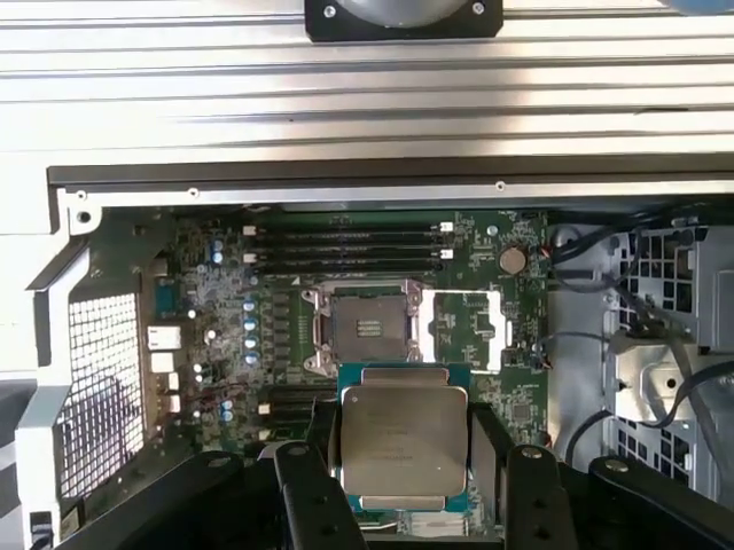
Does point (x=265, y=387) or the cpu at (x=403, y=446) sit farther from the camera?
It would be point (x=265, y=387).

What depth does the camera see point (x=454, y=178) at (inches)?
I'd say 8.1 inches.

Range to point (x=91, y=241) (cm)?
Close to 21.8 centimetres.

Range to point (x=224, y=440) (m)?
Its depth is about 0.360 metres.

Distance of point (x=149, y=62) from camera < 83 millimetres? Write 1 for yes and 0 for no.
0

